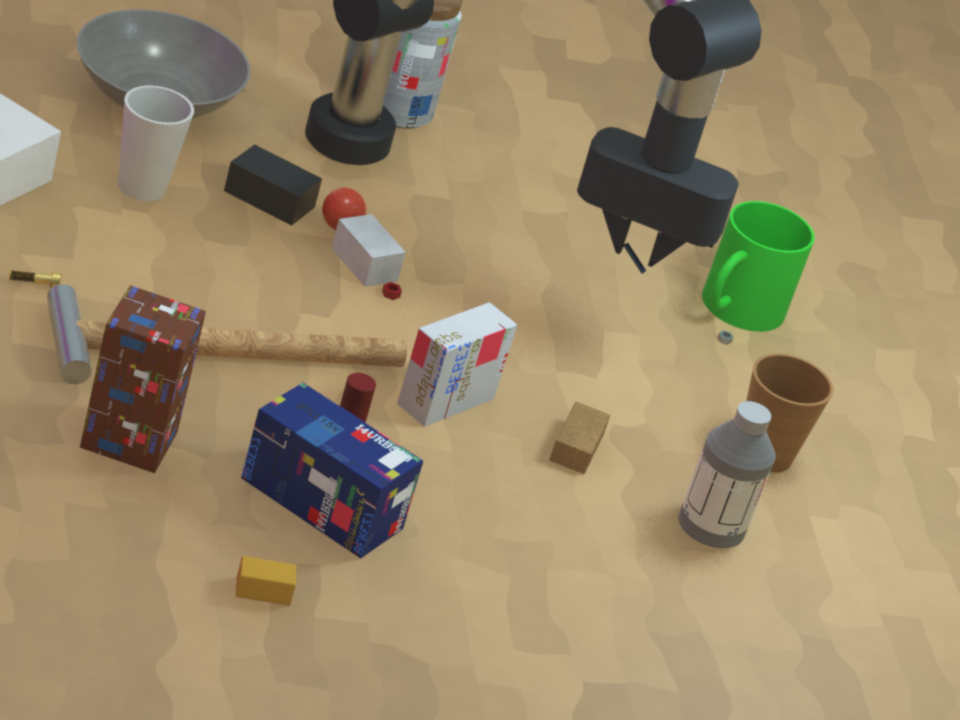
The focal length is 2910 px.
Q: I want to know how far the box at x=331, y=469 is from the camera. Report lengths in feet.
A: 7.9 ft
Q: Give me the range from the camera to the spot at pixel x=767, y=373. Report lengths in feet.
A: 8.8 ft
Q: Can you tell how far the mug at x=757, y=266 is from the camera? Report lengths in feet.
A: 9.2 ft
